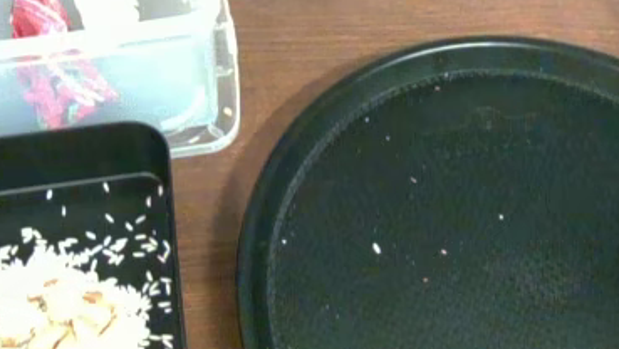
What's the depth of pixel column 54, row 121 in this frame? Seen from the camera, pixel column 54, row 121 lies at a depth of 0.328 meters.
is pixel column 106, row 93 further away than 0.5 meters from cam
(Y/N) N
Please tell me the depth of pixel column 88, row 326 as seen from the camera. Pixel column 88, row 326 sits 0.288 meters from the camera.
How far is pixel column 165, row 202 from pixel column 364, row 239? A straight line from pixel column 165, row 202 to pixel column 364, row 239 would be 0.125 meters long.
